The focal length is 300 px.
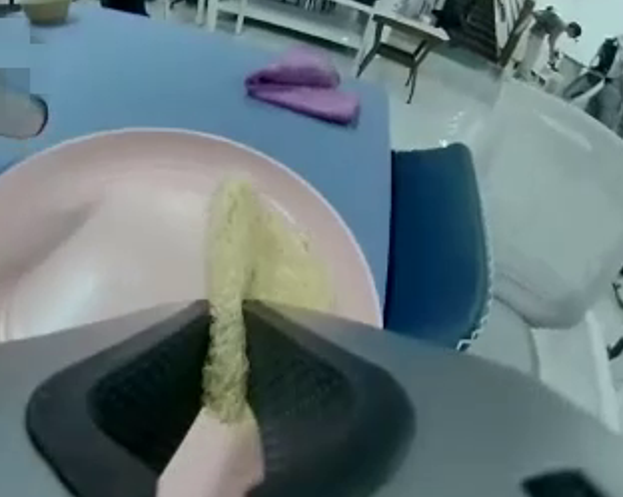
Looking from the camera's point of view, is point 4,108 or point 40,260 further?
point 40,260

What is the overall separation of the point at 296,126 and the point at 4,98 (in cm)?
28.5

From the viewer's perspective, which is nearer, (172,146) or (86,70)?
(172,146)

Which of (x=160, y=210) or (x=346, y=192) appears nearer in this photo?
(x=160, y=210)

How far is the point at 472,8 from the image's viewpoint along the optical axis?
3214 mm

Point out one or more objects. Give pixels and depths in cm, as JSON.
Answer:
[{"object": "plate", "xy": [80, 234], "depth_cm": 16.7}, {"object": "sponge", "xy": [250, 242], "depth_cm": 12.0}]

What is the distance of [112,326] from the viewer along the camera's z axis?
81 millimetres

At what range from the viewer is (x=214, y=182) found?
22.2 cm

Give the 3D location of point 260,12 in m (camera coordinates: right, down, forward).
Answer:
(-0.418, -2.417, 2.471)

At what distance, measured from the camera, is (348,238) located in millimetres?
204

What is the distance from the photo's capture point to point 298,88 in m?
0.36

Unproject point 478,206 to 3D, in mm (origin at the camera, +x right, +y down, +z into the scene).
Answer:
(162, -33, 290)

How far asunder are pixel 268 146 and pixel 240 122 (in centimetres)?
4.8

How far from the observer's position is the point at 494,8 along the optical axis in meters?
3.14

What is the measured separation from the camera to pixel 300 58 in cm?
35.1

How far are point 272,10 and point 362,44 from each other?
106.2 cm

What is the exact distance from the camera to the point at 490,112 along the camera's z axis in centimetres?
293.7

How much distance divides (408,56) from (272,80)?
8.441 feet
